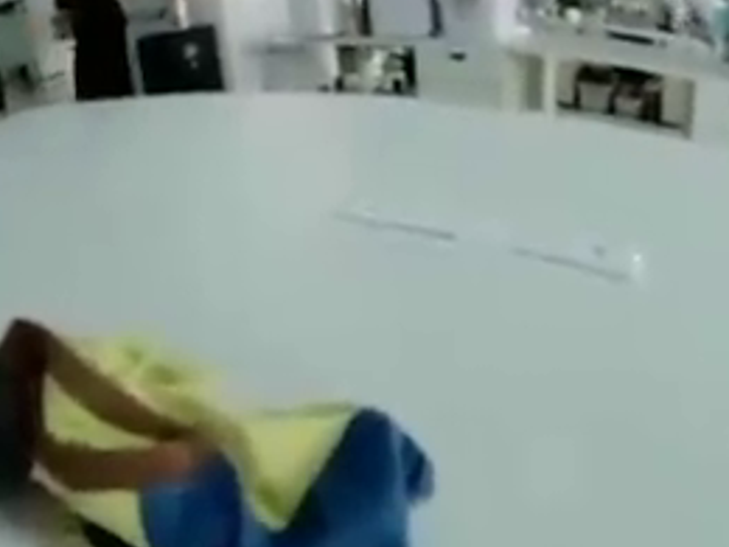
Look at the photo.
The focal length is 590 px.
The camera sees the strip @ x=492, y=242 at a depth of 53.7 cm.
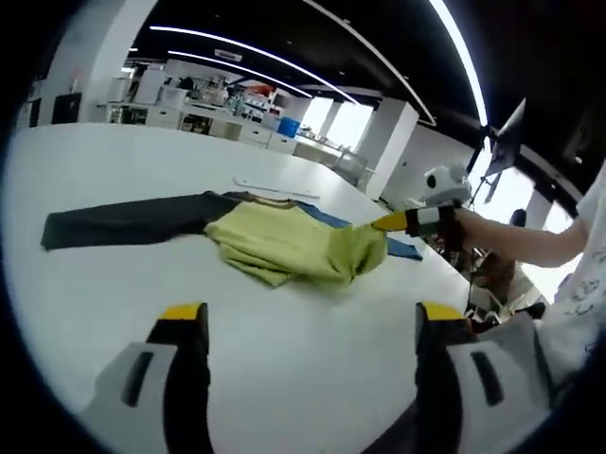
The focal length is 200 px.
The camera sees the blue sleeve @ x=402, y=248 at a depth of 58.0 cm.
